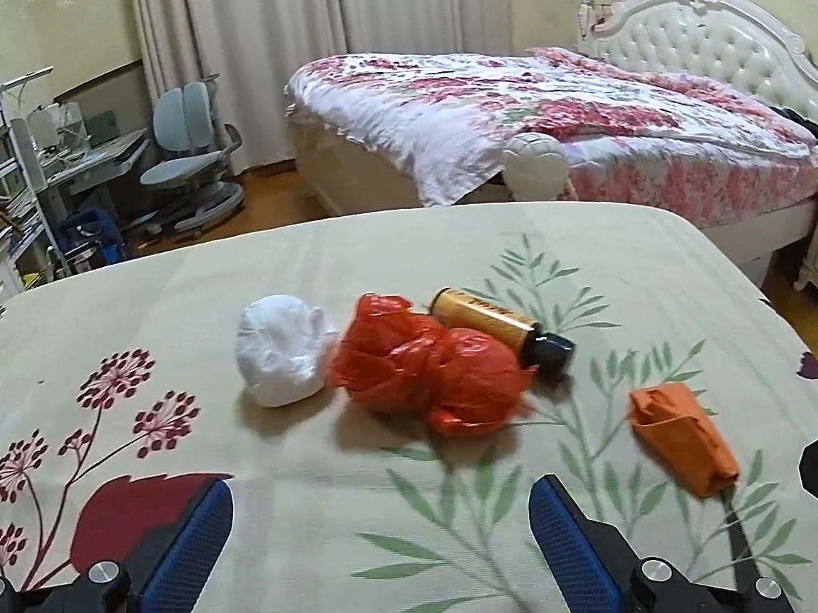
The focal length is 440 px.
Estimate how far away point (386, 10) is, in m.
2.077
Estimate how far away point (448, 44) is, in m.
2.337
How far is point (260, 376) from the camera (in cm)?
17.5
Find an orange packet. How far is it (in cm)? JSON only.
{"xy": [681, 439], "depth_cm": 13.7}
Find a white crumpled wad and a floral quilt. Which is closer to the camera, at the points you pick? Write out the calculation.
White crumpled wad: pixel (277, 351), depth ≈ 18.0 cm
Floral quilt: pixel (557, 118), depth ≈ 56.1 cm
Compare the depths: 18.0 < 56.1
Answer: white crumpled wad
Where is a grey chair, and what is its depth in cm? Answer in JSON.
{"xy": [189, 153], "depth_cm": 205.0}
